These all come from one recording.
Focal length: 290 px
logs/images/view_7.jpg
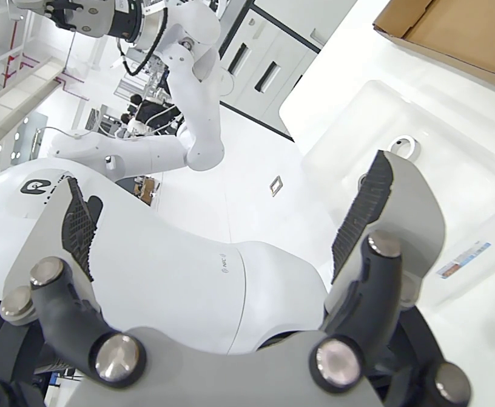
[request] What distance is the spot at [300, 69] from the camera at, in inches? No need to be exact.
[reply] 40 in.
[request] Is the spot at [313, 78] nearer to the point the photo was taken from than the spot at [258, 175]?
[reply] Yes.
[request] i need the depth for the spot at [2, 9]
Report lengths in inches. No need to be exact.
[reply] 146 in.
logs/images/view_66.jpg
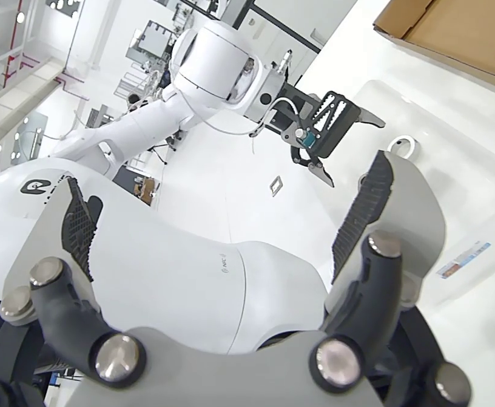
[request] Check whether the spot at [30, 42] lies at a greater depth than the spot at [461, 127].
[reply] Yes.
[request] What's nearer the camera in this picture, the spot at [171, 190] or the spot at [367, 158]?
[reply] The spot at [367, 158].
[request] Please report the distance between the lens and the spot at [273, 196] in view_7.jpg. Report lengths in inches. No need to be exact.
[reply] 76 in.
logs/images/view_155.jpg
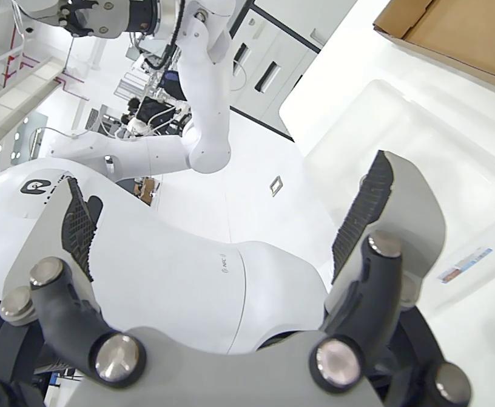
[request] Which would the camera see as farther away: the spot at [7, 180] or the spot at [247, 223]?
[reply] The spot at [247, 223].
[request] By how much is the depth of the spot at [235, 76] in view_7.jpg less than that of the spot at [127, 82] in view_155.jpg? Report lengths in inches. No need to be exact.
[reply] 135 in.
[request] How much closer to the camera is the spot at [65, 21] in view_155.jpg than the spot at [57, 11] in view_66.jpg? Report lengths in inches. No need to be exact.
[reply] 156 in.
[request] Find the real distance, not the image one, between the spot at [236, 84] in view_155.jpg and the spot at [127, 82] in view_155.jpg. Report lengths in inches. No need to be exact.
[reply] 166 in.
